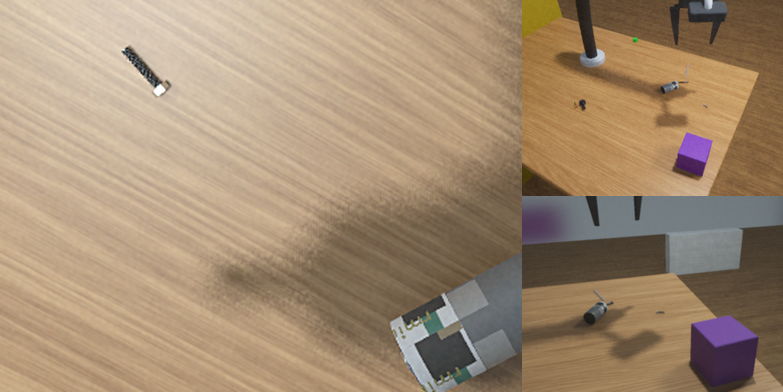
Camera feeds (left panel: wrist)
Can you tell how far the surface at (112, 323) is from the camera, in m? -> 0.308
Where along the depth axis is the surface at (303, 67), counting from the camera, in m? -> 0.289
how far away is the battery at (485, 321) from the camera in this shot
In m, please. -> 0.279
